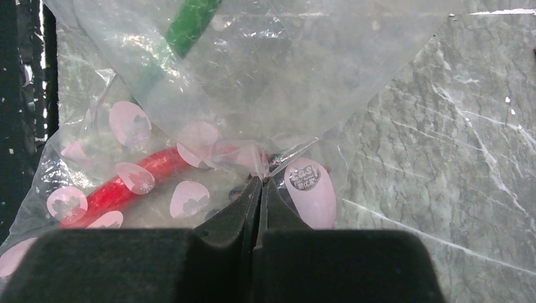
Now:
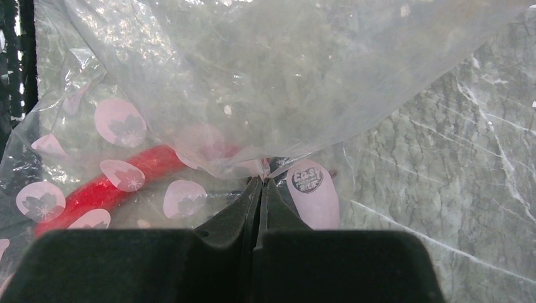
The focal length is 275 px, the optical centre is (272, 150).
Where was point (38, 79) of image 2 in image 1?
[59, 104]
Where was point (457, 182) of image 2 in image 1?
[443, 176]
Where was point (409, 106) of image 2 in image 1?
[389, 108]
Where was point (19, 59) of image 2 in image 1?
[44, 88]
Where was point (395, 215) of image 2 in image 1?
[386, 211]
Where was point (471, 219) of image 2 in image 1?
[460, 212]
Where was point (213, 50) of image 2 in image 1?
[208, 70]
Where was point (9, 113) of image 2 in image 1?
[33, 135]
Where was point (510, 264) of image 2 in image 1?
[505, 255]
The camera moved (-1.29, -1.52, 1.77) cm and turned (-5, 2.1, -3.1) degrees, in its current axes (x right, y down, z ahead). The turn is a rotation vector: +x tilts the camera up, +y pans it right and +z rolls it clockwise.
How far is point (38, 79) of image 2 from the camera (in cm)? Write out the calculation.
Match in image 1: (59, 104)
Lens distortion: small
With the camera's turn undone = (59, 104) rotated by (5, -2.1, 3.1) degrees = (41, 65)
Parallax in y = 65 - 79 = -14 px
Pixels from centre = 65 - 150 = -85 px
Depth = (focal length × move down - pixels from centre × move ahead) / parallax = (275 × (-1.52) - (-85) × 1.77) / (-14) = (-418 - (-150.45)) / (-14) = -267.55 / (-14) = 19.1 cm
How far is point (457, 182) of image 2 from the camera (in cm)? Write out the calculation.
Match in image 1: (443, 176)
Lens distortion: small
With the camera's turn undone = (443, 176) rotated by (5, -2.1, 3.1) degrees = (427, 160)
Parallax in x = 427 - 457 = -30 px
Pixels from centre = 427 - 272 = 155 px
Depth = (focal length × move right - pixels from centre × move ahead) / parallax = (275 × (-1.29) - 155 × 1.77) / (-30) = (-354.75 - 274.35) / (-30) = -629.1 / (-30) = 21.0 cm
